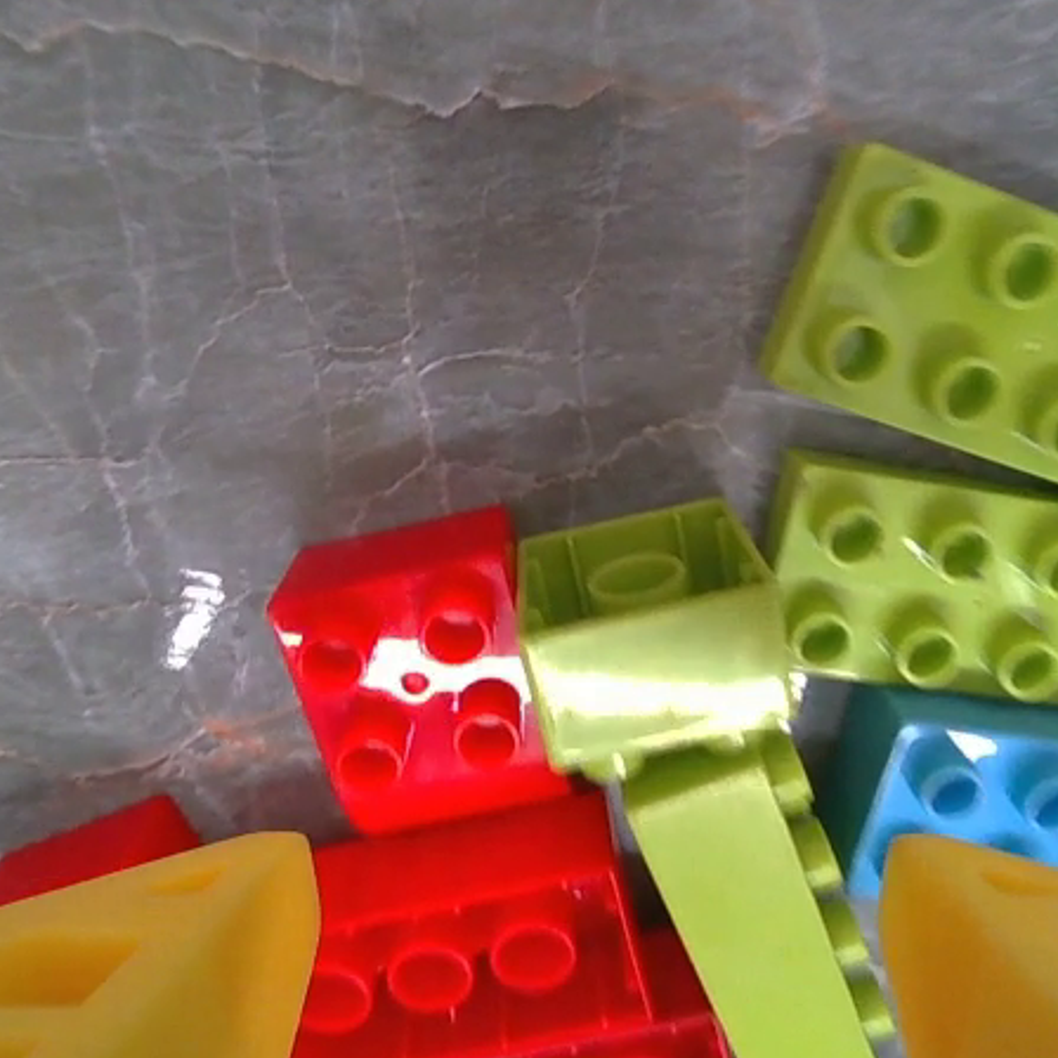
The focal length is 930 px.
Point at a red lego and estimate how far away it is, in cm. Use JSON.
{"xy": [393, 624], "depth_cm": 12.1}
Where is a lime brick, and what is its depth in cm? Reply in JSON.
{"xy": [955, 312], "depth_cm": 11.9}
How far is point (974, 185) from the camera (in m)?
0.114
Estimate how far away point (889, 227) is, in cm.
11.4
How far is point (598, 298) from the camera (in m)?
0.126
